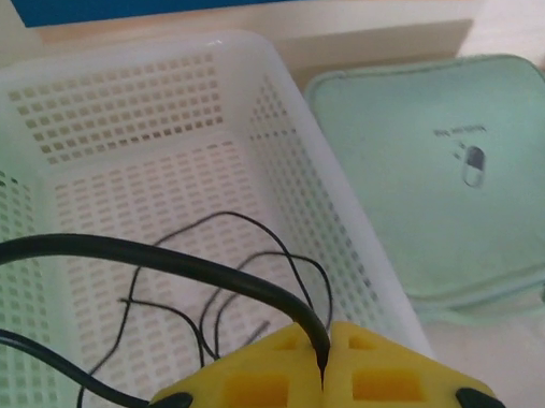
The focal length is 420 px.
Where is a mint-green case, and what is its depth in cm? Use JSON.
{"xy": [490, 198], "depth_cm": 34.3}
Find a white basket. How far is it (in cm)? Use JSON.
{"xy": [129, 142], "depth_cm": 40.0}
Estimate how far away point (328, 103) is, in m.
0.363
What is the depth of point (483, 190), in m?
0.346
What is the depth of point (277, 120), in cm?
36.5
